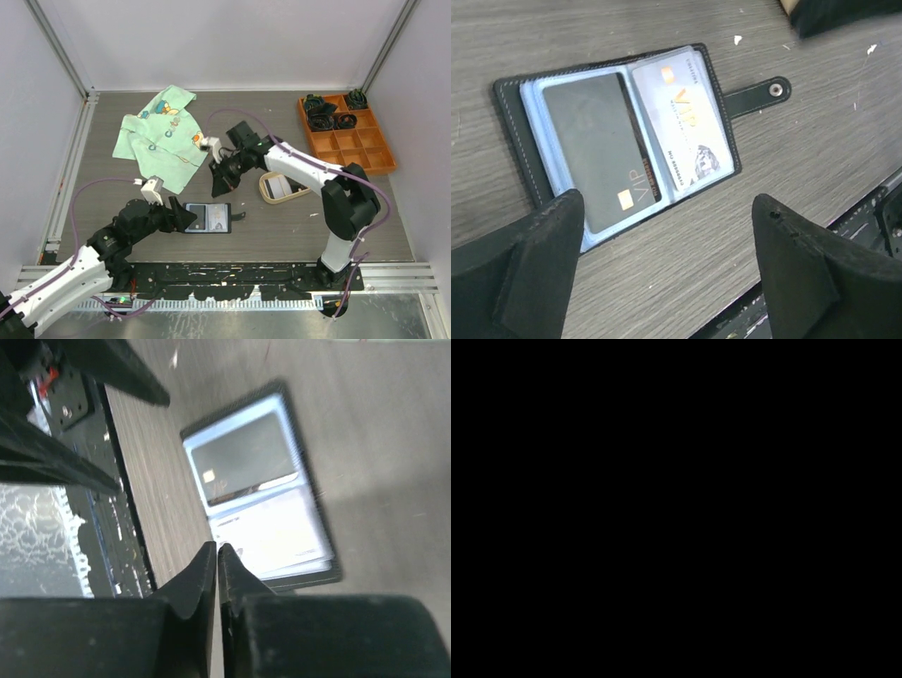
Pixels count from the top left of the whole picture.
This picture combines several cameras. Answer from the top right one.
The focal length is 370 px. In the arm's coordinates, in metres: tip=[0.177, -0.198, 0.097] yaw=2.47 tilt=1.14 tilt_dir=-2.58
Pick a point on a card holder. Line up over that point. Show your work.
Card holder: at (513, 117)
Going straight down, the gripper lands at: (582, 203)
Offset right in the image ≈ -0.043 m
Offset up in the image ≈ 0.043 m
Image right, in the arm's axes = (cos(yaw), sin(yaw)) = (cos(2.47), sin(2.47)) = (-0.783, 0.622)
Image up, in the arm's axes = (-sin(yaw), cos(yaw)) = (-0.622, -0.783)
Move = offset right × image right + offset up × image up = -0.043 × (-0.783, 0.622) + 0.043 × (-0.622, -0.783) = (0.007, -0.060) m
Target = tip + move = (0.177, -0.198) + (0.007, -0.060) = (0.184, -0.258) m
Distance to move = √(0.007² + (-0.060)²) = 0.060 m
Lined up before moving (within 0.02 m)? 0.060 ≥ 0.02, so no
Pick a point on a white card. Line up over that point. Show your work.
White card: at (686, 117)
Going straight down, the gripper lands at: (582, 203)
Offset right in the image ≈ 0.068 m
Offset up in the image ≈ 0.059 m
Image right, in the arm's axes = (cos(yaw), sin(yaw)) = (cos(2.47), sin(2.47)) = (-0.783, 0.622)
Image up, in the arm's axes = (-sin(yaw), cos(yaw)) = (-0.622, -0.783)
Move = offset right × image right + offset up × image up = 0.068 × (-0.783, 0.622) + 0.059 × (-0.622, -0.783) = (-0.090, -0.004) m
Target = tip + move = (0.177, -0.198) + (-0.090, -0.004) = (0.087, -0.202) m
Distance to move = √((-0.090)² + (-0.004)²) = 0.090 m
Lined up before moving (within 0.02 m)? 0.090 ≥ 0.02, so no
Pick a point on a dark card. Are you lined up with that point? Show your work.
Dark card: at (592, 143)
Going straight down, the gripper lands at: (582, 203)
Offset right in the image ≈ 0.000 m
Offset up in the image ≈ 0.034 m
Image right, in the arm's axes = (cos(yaw), sin(yaw)) = (cos(2.47), sin(2.47)) = (-0.783, 0.622)
Image up, in the arm's axes = (-sin(yaw), cos(yaw)) = (-0.622, -0.783)
Move = offset right × image right + offset up × image up = 0.000 × (-0.783, 0.622) + 0.034 × (-0.622, -0.783) = (-0.021, -0.027) m
Target = tip + move = (0.177, -0.198) + (-0.021, -0.027) = (0.156, -0.225) m
Distance to move = √((-0.021)² + (-0.027)²) = 0.034 m
Lined up (within 0.02 m)? 0.034 ≥ 0.02, so no
